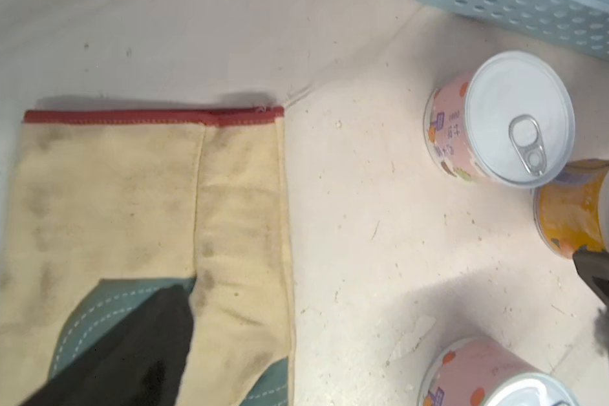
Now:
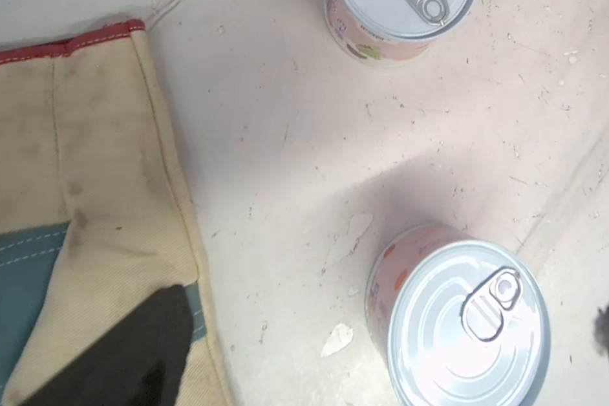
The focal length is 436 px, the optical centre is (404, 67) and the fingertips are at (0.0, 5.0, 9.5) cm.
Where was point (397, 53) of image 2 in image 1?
[487, 183]
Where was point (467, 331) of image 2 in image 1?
out of view
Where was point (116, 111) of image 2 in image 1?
[251, 186]
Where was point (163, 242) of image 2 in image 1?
[269, 314]
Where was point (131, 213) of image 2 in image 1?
[249, 282]
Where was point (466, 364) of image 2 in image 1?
out of view
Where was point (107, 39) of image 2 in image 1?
[259, 122]
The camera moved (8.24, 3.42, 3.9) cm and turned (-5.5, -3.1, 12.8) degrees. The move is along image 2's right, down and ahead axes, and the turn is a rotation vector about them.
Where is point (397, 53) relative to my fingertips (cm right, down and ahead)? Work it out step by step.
In image 1: (487, 183)
Lens distortion: small
Without the rotation = (487, 183) rotated by (5.5, 3.1, -12.8) degrees = (529, 117)
Disparity in x = 529 - 397 = 132 px
Pixels from centre = 529 - 404 = 125 px
Depth = (focal length · move right - pixels from centre · move ahead) / disparity = (436 · 8.24 - 125 · 3.9) / 132 = (3592.64 - 487.5) / 132 = 3105.14 / 132 = 23.5 cm
Right of the camera = (x - centre x) · depth / focal length = (397 - 404) · 23.5 / 436 = -0.4 cm
Down from the camera = (y - centre y) · depth / focal length = (53 - 67) · 23.5 / 436 = -0.8 cm
From the fingertips = (right, down, depth) - fingertips = (-0.4, -0.8, 23.5) - (0.0, 5.0, 9.5) = (-0.4, -5.8, 14.0) cm
Between the fingers? no
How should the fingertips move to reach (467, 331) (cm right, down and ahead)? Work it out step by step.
In image 1: out of view, so can't triangulate
Depth by eye ≈ 18.8 cm
Right of the camera ≈ 2.7 cm
Down from the camera ≈ 10.7 cm
From the fingertips = (right, down, depth) - fingertips = (2.7, 10.7, 18.8) - (0.0, 5.0, 9.5) = (2.7, 5.7, 9.3) cm
Between the fingers? no
